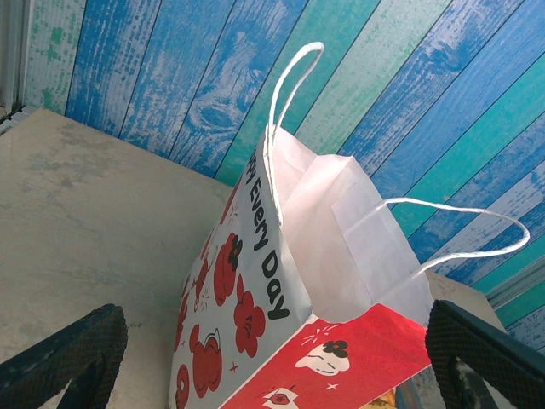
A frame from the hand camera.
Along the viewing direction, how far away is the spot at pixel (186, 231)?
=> The spot at pixel (186, 231) sits 524 mm from the camera.
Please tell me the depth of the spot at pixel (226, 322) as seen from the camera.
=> The range from the camera to the spot at pixel (226, 322) is 238 mm.
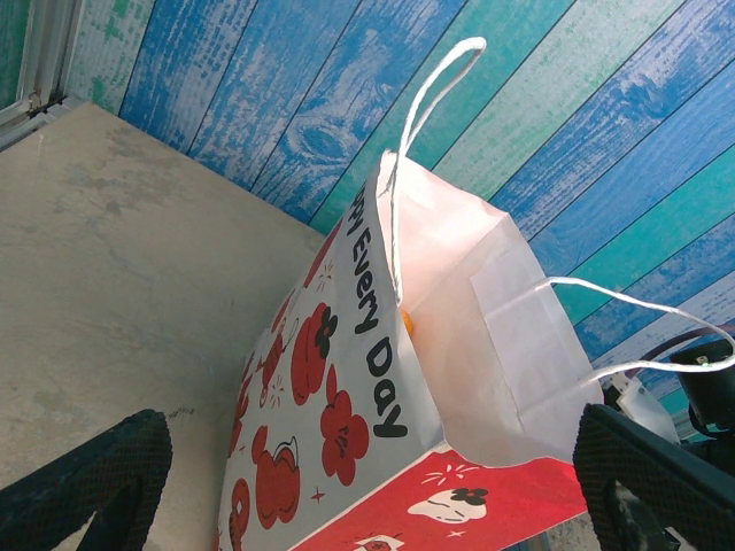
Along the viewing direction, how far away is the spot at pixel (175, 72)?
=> The spot at pixel (175, 72) sits 544 mm from the camera.
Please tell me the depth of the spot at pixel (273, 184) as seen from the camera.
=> The range from the camera to the spot at pixel (273, 184) is 631 mm.
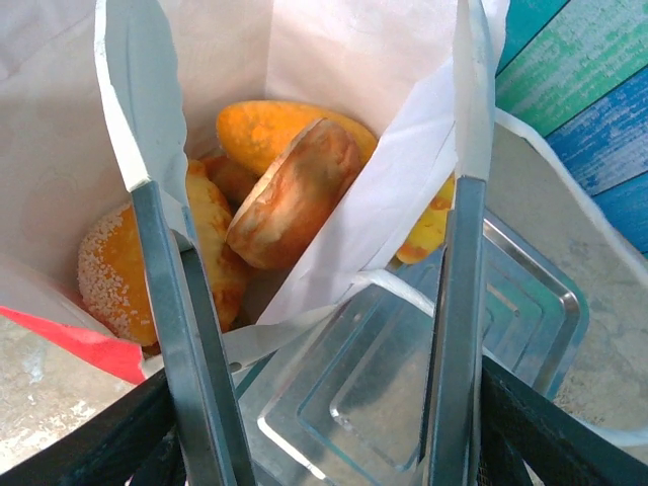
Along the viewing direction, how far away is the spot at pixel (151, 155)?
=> The spot at pixel (151, 155) sits 100 mm from the camera.
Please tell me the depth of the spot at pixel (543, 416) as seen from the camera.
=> The range from the camera to the spot at pixel (543, 416) is 67 mm.
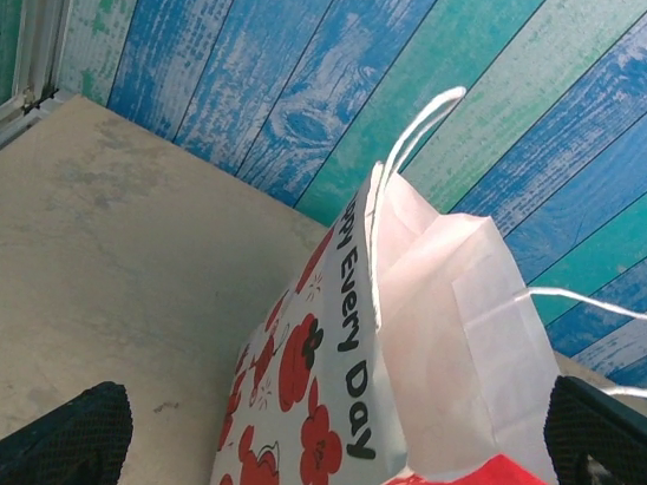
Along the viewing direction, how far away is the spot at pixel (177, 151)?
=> The spot at pixel (177, 151) sits 615 mm from the camera.
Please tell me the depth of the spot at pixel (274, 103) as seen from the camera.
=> The range from the camera to the spot at pixel (274, 103) is 589 mm.
